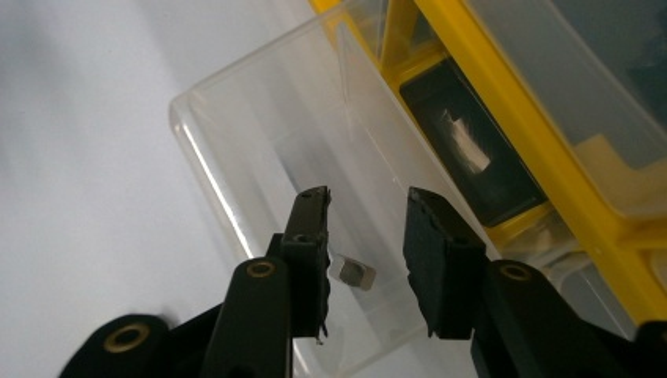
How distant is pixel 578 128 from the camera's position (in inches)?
4.07

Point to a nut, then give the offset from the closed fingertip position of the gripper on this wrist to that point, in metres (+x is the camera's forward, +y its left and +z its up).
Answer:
[351,273], offset (0.097, -0.003, -0.045)

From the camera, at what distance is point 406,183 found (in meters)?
0.223

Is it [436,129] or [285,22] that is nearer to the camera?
[436,129]

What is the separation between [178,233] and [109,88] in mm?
124

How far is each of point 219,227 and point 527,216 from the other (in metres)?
0.190

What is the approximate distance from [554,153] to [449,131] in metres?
0.113

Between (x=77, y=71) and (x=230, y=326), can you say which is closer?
(x=230, y=326)

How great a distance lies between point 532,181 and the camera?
20.3 cm

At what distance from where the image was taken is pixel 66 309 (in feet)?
0.726

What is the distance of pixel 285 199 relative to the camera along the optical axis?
0.227 metres

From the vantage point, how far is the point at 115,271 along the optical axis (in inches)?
8.83

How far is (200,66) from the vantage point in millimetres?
251

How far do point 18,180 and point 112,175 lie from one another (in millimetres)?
70

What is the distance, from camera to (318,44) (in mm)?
151

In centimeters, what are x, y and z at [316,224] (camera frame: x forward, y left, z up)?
(8.4, 0.4, -0.9)

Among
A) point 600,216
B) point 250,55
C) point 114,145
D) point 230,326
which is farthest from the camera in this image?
point 114,145

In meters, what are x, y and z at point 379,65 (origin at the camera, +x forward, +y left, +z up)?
(0.204, -0.028, 0.074)
